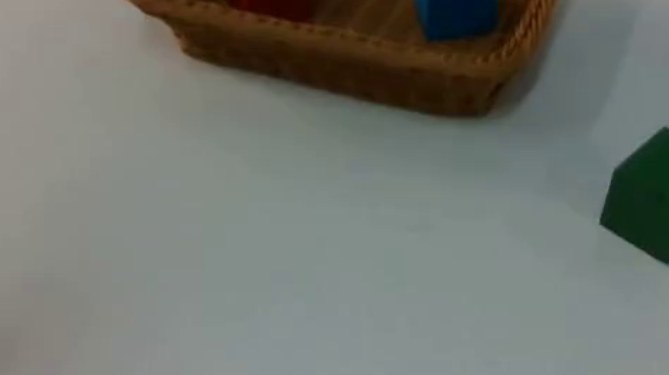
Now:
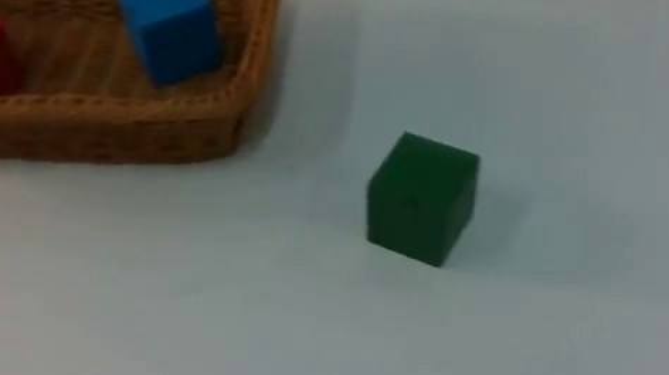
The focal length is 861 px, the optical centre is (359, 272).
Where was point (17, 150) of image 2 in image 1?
[294, 75]
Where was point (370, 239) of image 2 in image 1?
[603, 224]
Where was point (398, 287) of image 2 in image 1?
[621, 276]
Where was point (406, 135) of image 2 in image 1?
[664, 130]
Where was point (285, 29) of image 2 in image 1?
[560, 7]
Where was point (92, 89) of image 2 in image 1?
[369, 33]
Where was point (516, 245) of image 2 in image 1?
out of view
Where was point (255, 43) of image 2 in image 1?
[535, 14]
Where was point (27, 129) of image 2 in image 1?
[309, 57]
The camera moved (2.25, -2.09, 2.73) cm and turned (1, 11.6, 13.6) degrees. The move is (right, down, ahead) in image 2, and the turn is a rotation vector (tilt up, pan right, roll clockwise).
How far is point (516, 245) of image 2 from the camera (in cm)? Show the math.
In image 1: out of view, so can't triangulate
Depth ≈ 50.4 cm
